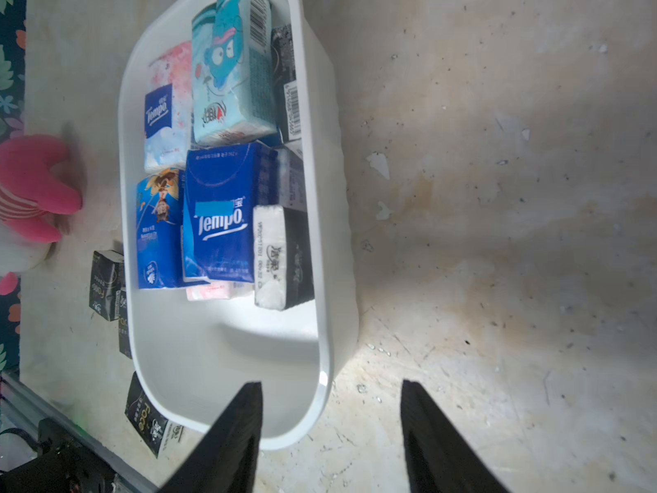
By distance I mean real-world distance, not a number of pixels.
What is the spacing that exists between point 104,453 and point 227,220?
0.374m

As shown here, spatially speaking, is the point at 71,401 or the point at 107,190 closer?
the point at 107,190

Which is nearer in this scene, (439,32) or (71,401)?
(439,32)

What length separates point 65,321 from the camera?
1.268ft

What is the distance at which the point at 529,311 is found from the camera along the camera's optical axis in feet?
0.469

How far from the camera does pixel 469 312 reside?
155 millimetres

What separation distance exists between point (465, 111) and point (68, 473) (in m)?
0.555

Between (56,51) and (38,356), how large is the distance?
0.445 meters

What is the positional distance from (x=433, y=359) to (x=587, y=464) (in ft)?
0.245

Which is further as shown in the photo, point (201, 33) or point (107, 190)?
point (107, 190)

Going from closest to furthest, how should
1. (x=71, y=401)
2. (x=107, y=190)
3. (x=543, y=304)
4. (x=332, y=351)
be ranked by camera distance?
(x=332, y=351) < (x=543, y=304) < (x=107, y=190) < (x=71, y=401)

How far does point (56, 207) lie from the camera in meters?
0.330

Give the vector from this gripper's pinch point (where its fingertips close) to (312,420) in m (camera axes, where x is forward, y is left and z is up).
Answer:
(0.026, 0.005, -0.022)

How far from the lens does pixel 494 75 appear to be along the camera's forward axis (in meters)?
0.148

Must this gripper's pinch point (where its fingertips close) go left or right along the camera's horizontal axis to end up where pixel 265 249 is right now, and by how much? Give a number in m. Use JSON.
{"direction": "left", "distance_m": 0.028}

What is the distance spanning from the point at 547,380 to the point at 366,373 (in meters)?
0.094

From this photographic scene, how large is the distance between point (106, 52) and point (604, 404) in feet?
1.766

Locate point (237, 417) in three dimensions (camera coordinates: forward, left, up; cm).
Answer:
(7.4, 2.5, -4.3)

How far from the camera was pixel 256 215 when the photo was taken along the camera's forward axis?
0.450 feet

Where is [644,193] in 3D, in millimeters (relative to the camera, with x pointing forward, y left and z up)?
(124, -137, 22)

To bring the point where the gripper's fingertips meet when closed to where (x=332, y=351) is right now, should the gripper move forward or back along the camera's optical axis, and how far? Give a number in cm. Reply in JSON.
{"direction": "forward", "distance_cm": 2.3}

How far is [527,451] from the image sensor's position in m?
0.144

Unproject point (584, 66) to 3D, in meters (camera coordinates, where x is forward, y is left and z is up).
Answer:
(0.132, -0.120, 0.079)

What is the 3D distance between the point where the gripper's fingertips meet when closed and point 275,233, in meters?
0.070

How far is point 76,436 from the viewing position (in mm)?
354

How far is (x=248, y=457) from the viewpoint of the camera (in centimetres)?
8.3

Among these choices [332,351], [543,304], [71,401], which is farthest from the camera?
[71,401]
